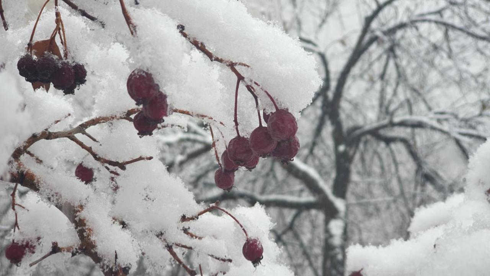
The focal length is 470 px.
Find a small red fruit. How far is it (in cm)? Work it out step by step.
Location: (141, 86)
Opposite edges: (134, 69), (147, 102)
Size in the image = √((147 − 134)² + (102 − 69)²) = 35 px
Actual size ≈ 1.1 cm
Depth = focal length × actual size / size in the image = 470 × 1.1 / 35 = 14.8 cm
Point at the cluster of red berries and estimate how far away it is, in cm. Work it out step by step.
Location: (260, 146)
Opposite edges: (214, 178), (295, 122)
Size in the image = √((295 − 214)² + (178 − 122)²) = 98 px
Actual size ≈ 3.7 cm
Depth = focal length × actual size / size in the image = 470 × 3.7 / 98 = 17.7 cm
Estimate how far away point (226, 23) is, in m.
0.172
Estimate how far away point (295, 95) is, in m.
0.172
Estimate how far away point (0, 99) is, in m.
0.119
